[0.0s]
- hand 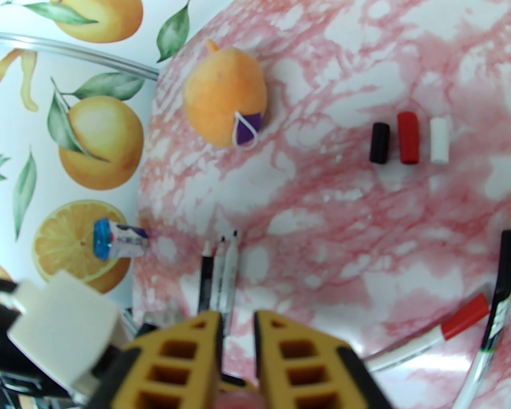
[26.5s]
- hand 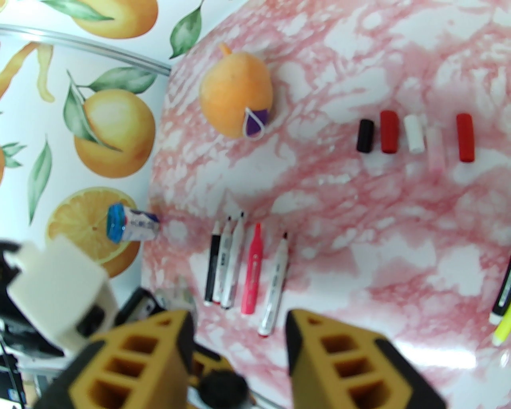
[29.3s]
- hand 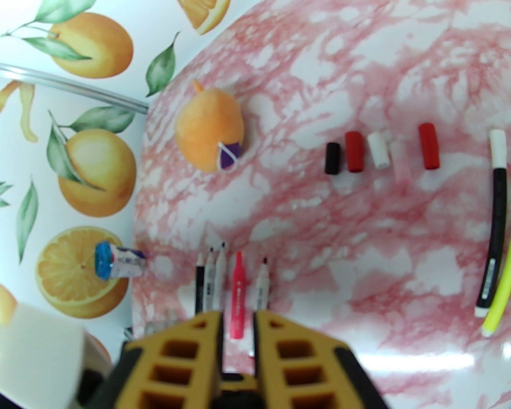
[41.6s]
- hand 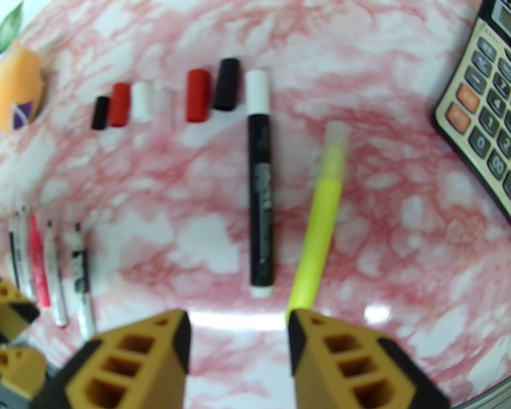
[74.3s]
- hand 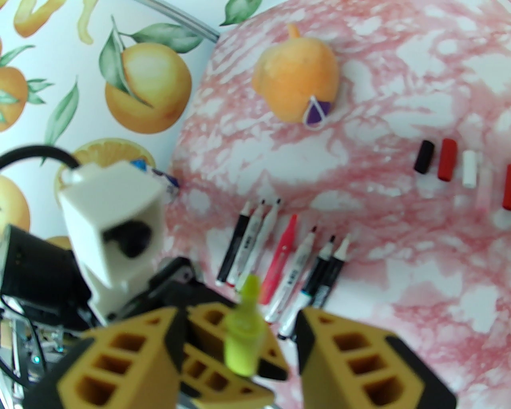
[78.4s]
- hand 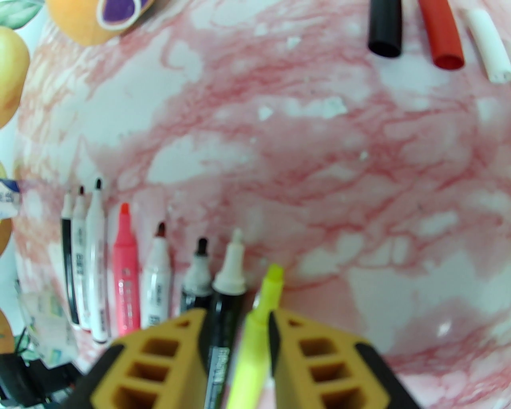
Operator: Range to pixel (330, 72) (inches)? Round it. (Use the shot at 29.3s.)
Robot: It's roughly 11 inches from the lens.
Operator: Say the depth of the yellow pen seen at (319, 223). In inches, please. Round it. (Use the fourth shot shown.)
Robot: The camera is 6 inches from the yellow pen seen at (319, 223).
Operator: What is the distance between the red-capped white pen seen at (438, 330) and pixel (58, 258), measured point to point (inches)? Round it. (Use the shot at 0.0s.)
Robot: Estimated: 30 inches.
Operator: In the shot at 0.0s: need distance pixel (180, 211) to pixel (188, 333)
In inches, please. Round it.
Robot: Straight line: 15 inches.
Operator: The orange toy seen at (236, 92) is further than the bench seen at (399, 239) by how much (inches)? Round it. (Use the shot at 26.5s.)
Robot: 4 inches behind.
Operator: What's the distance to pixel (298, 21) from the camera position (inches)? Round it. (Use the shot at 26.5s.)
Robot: The depth is 13 inches.
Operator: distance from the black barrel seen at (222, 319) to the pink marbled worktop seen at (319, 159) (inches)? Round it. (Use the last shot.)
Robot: Roughly 3 inches in a straight line.
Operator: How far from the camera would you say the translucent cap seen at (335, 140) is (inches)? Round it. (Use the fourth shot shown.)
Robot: Approximately 6 inches.
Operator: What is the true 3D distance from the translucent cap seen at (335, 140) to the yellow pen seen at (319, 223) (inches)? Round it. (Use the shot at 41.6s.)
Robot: approx 2 inches
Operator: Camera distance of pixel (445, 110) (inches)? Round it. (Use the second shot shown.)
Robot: 7 inches from the camera.
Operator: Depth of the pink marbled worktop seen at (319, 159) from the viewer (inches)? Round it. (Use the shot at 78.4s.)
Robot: That's 4 inches.
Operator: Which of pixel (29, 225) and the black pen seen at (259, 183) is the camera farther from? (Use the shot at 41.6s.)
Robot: Pixel (29, 225) is the more distant one.
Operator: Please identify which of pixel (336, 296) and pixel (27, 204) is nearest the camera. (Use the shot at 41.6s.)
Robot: pixel (336, 296)
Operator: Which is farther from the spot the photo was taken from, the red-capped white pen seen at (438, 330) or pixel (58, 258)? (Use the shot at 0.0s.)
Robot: Pixel (58, 258) is further away.
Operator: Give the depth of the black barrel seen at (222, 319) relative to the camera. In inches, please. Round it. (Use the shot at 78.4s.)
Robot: Roughly 4 inches.
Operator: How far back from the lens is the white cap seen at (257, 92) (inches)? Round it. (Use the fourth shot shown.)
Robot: Estimated at 6 inches.
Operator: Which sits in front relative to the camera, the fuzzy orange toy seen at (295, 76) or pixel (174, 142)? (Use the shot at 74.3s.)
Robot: The closer one is the fuzzy orange toy seen at (295, 76).
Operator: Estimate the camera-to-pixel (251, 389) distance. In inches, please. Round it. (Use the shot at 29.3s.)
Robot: 4 inches.
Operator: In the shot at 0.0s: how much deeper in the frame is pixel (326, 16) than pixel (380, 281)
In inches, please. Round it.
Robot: Pixel (326, 16) is 3 inches farther back.
